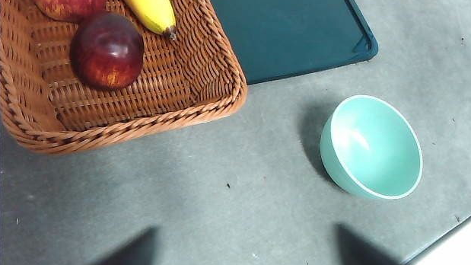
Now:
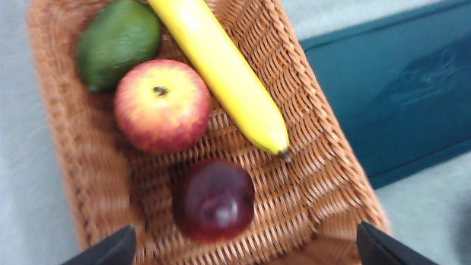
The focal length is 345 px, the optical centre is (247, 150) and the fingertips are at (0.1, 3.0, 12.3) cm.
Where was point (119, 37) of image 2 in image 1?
out of view
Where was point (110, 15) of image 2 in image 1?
out of view
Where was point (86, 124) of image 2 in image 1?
out of view
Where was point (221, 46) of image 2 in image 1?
out of view
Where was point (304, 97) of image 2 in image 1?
out of view
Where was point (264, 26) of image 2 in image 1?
out of view
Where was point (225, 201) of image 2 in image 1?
[117, 37]
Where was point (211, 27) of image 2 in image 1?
out of view
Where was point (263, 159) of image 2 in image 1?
[154, 45]
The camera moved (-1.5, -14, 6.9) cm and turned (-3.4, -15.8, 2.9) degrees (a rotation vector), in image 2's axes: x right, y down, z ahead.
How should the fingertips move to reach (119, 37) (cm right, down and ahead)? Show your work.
Match in image 1: out of view, so can't triangulate
Depth by eye ≈ 26.8 cm
Right of the camera = (x - centre x) * depth / focal length = (119 - 247) * 26.8 / 345 = -9.9 cm
Down from the camera = (y - centre y) * depth / focal length = (37 - 150) * 26.8 / 345 = -8.8 cm
From the fingertips = (right, down, depth) - fingertips = (-9.9, -8.8, 26.8) - (0.1, 3.0, 12.3) = (-10.0, -11.8, 14.5) cm
Between the fingers? no
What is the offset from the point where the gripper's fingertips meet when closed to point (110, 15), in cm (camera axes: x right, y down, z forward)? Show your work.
Match in image 1: out of view, so can't triangulate
Depth by eye ≈ 27.4 cm
Right of the camera = (x - centre x) * depth / focal length = (110 - 247) * 27.4 / 345 = -10.9 cm
Down from the camera = (y - centre y) * depth / focal length = (15 - 150) * 27.4 / 345 = -10.7 cm
From the fingertips = (right, down, depth) - fingertips = (-10.9, -10.7, 27.4) - (0.1, 3.0, 12.3) = (-11.0, -13.7, 15.1) cm
Between the fingers? no
